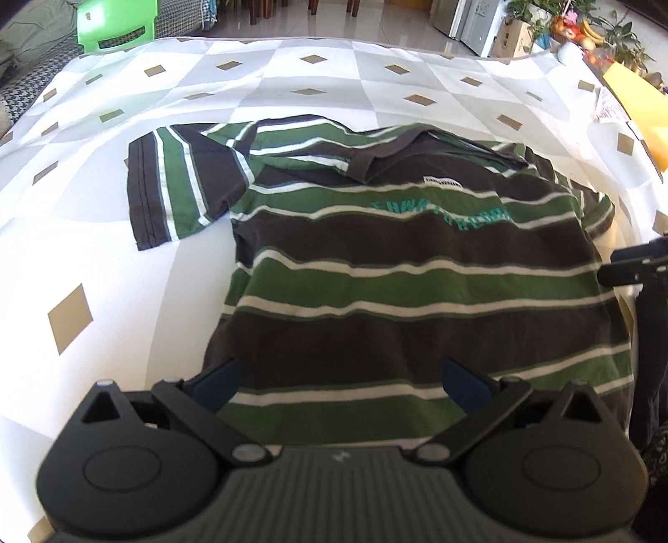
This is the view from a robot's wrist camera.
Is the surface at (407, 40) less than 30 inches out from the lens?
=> Nope.
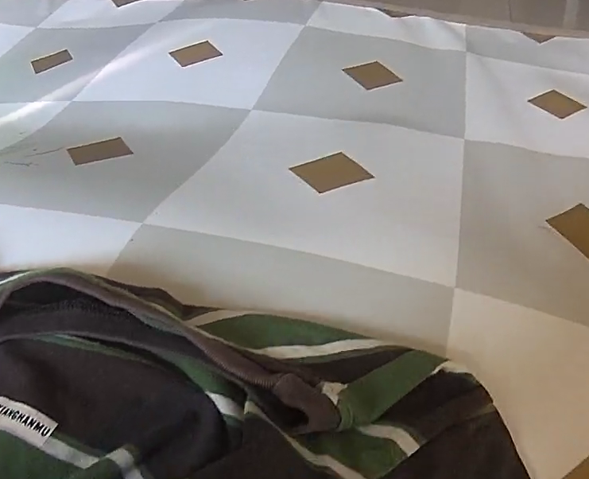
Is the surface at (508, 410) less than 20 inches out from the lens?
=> Yep.
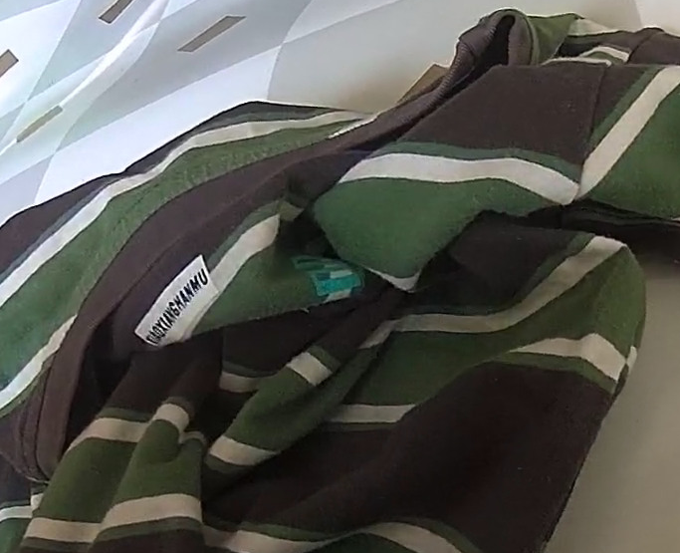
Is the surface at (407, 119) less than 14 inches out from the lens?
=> Yep.
